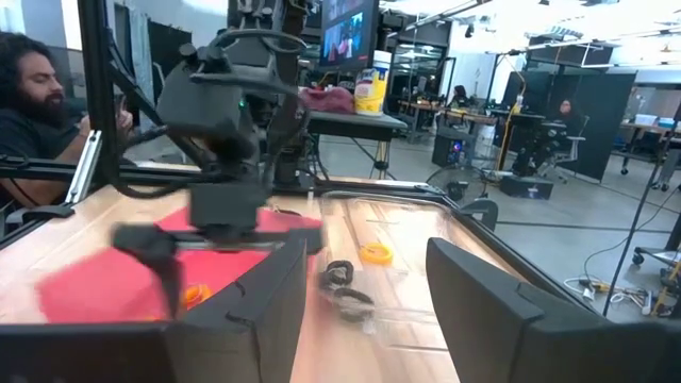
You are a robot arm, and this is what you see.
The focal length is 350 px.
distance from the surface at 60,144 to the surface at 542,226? Roughly 3.62 meters.
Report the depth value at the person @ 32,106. Roughly 1.18 meters.
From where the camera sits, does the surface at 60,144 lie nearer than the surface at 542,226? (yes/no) Yes.
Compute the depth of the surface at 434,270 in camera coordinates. Roughly 0.10 meters.
